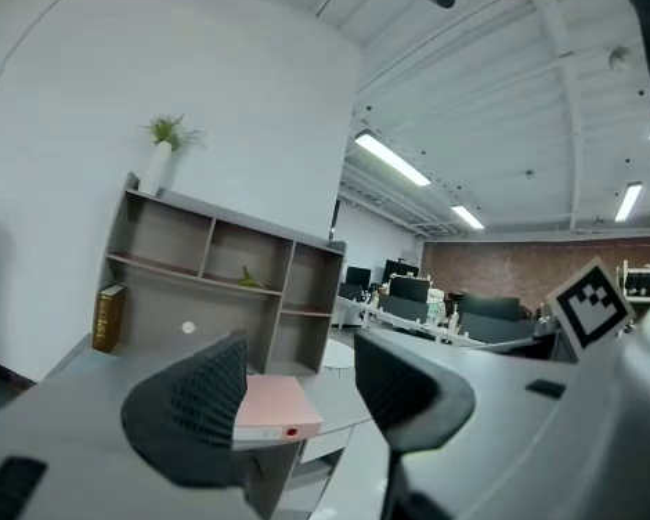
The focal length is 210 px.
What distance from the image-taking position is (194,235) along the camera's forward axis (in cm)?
67.3

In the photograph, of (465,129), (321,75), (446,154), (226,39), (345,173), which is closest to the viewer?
(226,39)

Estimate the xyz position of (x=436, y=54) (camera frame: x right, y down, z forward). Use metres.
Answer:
(0.920, -1.527, 1.053)

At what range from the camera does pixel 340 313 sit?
4091mm

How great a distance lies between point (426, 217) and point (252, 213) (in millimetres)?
4363

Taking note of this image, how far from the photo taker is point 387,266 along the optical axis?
4568 mm

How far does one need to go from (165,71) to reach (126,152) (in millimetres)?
405

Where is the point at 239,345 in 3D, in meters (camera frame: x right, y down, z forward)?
(-0.043, 0.046, 0.102)

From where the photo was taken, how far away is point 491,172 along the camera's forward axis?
2.327 meters

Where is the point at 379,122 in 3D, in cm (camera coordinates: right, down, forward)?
(65.3, -152.8, 201.4)

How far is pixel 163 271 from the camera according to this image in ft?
1.691

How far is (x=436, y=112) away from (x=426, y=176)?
2.398 ft

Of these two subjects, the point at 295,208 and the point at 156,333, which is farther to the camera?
the point at 295,208

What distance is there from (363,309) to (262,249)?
2724 mm

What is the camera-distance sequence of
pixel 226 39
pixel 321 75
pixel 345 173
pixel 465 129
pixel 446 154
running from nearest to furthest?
pixel 226 39
pixel 321 75
pixel 465 129
pixel 446 154
pixel 345 173

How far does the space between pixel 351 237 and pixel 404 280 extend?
6.079ft

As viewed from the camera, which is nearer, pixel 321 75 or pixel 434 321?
pixel 321 75

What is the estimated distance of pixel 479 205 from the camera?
11.012ft

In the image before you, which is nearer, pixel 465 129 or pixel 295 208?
pixel 295 208

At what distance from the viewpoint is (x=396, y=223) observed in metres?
4.969

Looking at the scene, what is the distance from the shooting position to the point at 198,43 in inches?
21.06

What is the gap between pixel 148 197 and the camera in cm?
48.3

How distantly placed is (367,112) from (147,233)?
7.488 ft
